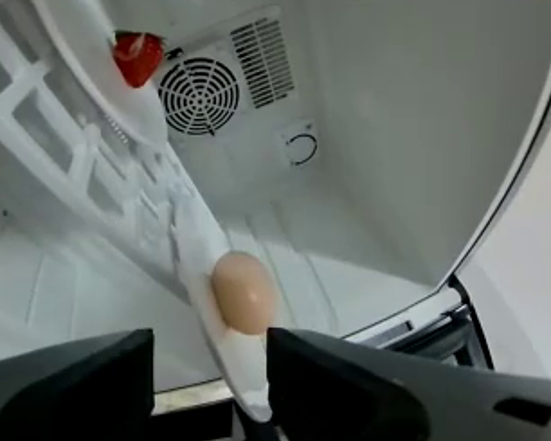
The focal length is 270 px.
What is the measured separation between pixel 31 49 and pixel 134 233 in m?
0.085

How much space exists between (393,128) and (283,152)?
14.8cm

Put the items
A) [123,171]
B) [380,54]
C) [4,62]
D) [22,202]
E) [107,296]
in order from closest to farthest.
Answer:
[4,62] < [123,171] < [380,54] < [22,202] < [107,296]

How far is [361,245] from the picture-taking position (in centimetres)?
30.8

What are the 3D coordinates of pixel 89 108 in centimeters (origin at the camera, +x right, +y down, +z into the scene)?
(-8.1, -5.0, 9.6)

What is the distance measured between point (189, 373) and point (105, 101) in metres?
0.281

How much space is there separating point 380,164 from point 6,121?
27.5cm

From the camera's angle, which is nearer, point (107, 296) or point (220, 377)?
point (220, 377)

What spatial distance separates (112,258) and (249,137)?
276 millimetres

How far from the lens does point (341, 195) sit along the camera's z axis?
13.76 inches

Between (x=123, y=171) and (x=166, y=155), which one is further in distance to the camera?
(x=166, y=155)

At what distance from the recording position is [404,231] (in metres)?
0.273

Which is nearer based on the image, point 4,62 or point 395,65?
point 4,62

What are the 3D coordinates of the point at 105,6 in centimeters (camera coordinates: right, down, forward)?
(-12.5, -16.9, 14.8)

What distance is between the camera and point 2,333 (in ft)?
0.545

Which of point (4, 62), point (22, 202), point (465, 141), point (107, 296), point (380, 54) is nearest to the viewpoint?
point (4, 62)

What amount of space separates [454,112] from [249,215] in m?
0.263

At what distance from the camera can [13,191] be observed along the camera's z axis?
213 mm

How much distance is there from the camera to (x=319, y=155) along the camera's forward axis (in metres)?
0.358

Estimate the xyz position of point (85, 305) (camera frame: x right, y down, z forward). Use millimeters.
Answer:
(-247, 119, 299)

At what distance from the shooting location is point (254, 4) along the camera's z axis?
0.197 m

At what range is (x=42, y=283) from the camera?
23.7 cm

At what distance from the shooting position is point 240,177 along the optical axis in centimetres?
33.9
